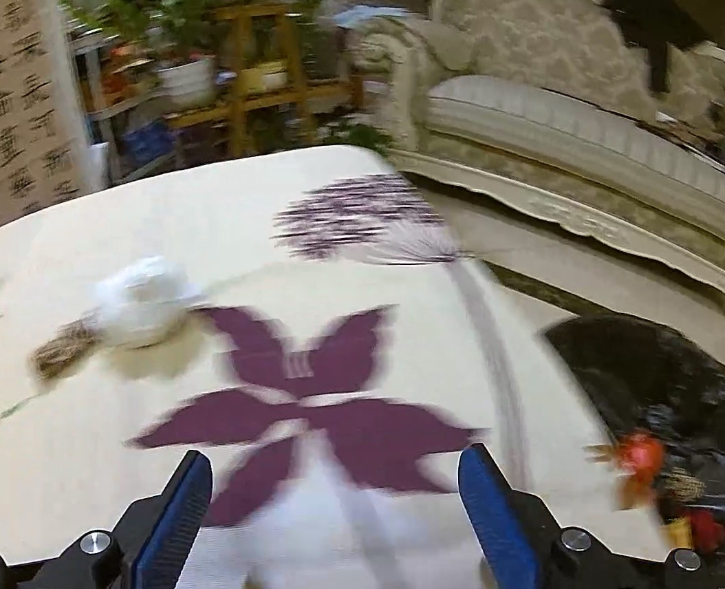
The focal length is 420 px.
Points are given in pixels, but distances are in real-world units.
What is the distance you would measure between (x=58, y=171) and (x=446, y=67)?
136.0 centimetres

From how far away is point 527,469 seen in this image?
0.141 m

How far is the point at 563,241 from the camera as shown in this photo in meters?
1.464

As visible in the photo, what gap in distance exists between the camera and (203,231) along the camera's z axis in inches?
10.49

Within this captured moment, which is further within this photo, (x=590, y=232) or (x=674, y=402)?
(x=590, y=232)

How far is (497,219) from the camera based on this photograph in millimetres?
1533

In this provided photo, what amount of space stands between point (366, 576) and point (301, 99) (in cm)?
122.6

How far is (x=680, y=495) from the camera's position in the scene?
23.6 centimetres

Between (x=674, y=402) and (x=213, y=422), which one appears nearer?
(x=213, y=422)

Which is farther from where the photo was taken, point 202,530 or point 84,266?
point 84,266

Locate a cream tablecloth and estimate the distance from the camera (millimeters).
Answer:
(68,438), 143 millimeters

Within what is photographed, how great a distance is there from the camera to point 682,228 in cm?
116.5

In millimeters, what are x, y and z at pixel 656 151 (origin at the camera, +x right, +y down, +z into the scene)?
(988, -516, 1113)

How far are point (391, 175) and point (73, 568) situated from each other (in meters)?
0.324

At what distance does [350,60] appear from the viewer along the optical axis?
146.6 centimetres

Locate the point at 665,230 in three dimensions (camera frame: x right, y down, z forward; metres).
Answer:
(1.073, -0.262, 1.208)

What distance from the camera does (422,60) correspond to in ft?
4.378

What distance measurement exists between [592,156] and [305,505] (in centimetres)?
142.8
